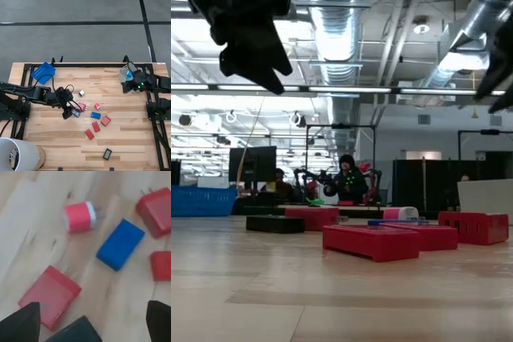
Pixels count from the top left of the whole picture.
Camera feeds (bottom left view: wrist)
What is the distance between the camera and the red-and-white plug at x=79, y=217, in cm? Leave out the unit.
29.6
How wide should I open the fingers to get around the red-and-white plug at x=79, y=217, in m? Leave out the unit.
0.035
